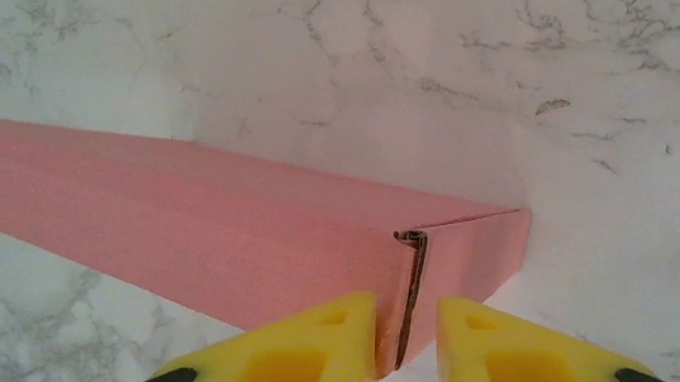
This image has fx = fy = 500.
Tell me whether the paper box @ (248,240) is left or right of the end effector.
Answer:
Left, that's it.
Would moving the gripper 0.01 m in its pointing direction leave it still before the paper box @ (248,240)?
Answer:
Yep
